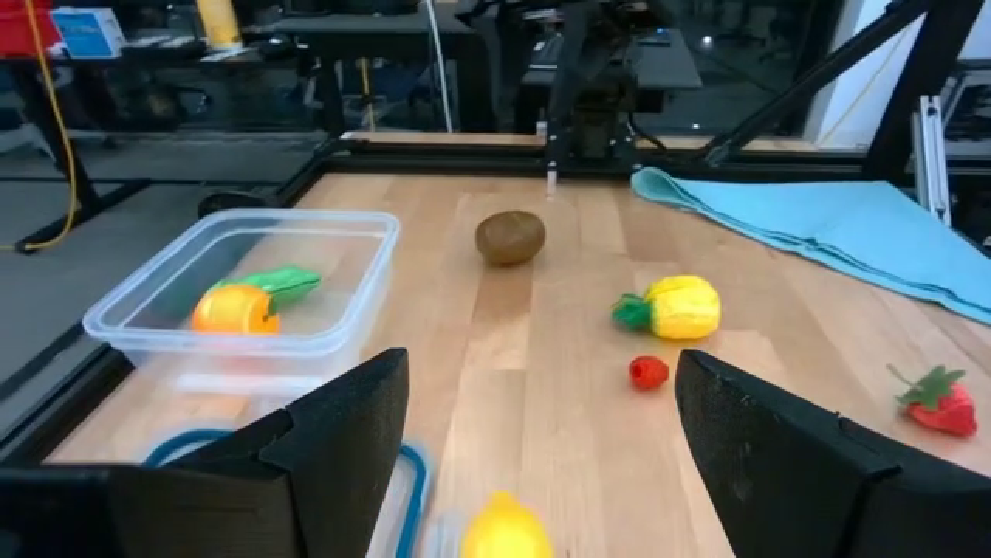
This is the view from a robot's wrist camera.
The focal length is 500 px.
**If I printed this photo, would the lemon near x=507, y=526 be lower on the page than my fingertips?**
yes

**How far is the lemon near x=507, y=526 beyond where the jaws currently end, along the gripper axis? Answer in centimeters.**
7.4

